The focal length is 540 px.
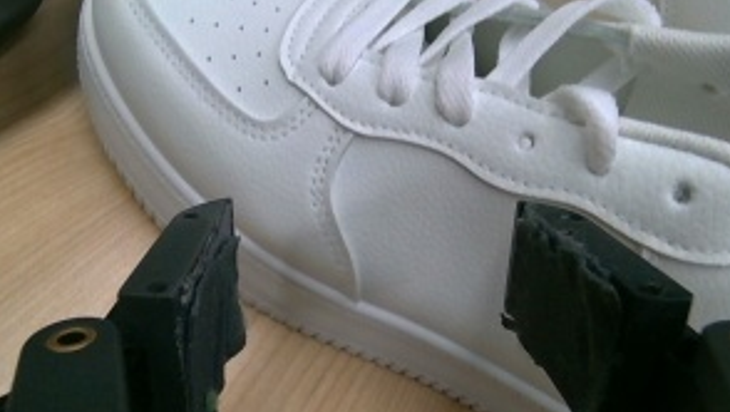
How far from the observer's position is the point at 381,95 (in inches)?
5.33

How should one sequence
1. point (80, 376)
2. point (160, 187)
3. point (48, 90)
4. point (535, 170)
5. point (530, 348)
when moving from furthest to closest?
point (48, 90), point (160, 187), point (535, 170), point (530, 348), point (80, 376)

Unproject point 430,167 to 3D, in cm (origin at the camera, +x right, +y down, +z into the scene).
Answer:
(1.6, -0.9, 13.4)

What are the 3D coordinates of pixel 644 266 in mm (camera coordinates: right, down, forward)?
(40, 9, 81)

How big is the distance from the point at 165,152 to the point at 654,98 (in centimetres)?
13.2

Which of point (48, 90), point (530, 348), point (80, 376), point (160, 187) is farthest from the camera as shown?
point (48, 90)

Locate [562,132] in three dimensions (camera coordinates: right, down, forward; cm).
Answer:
(4.3, -1.6, 12.3)

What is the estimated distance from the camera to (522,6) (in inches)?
5.76

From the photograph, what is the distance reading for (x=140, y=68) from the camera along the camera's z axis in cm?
14.5

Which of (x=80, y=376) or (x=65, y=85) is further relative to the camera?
(x=65, y=85)

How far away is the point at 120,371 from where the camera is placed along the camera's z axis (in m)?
0.060

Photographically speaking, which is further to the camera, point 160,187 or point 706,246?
point 160,187

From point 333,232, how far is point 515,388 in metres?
0.065

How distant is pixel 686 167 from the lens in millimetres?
114

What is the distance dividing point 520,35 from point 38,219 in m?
0.150

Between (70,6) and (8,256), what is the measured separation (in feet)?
0.355

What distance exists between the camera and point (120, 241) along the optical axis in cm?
16.3

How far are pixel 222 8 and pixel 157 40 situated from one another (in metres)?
0.020

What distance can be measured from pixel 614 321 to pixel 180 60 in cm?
12.0

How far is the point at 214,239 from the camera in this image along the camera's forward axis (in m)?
0.089

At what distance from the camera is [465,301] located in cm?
14.3

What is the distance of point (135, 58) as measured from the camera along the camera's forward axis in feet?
0.478

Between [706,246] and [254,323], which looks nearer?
[706,246]
